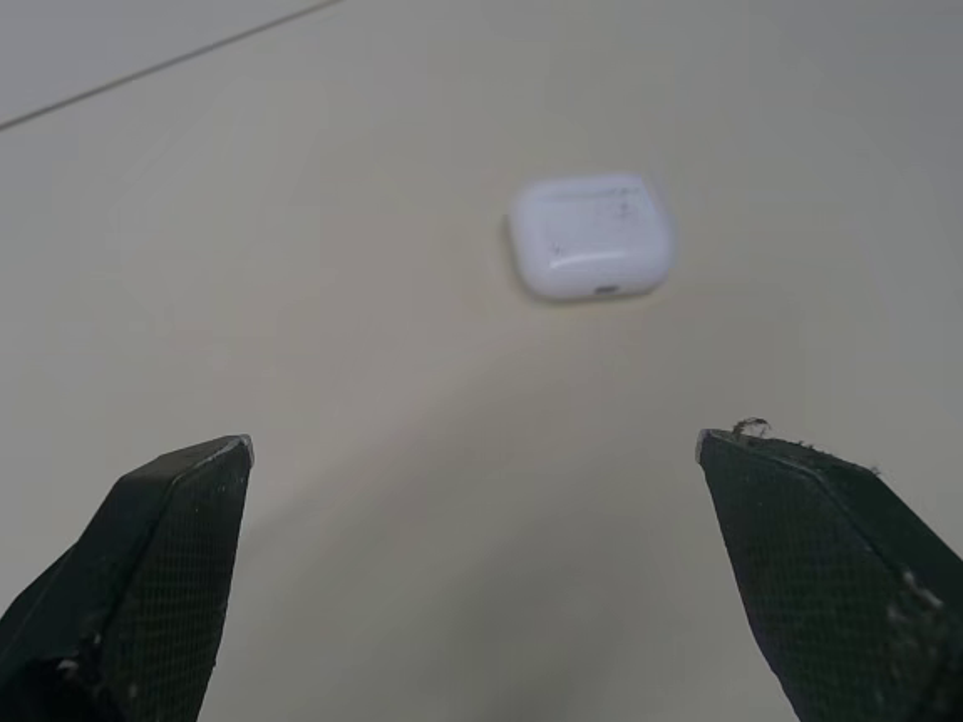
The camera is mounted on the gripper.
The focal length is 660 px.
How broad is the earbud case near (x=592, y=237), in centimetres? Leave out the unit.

4.8

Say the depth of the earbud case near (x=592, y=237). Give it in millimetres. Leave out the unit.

193

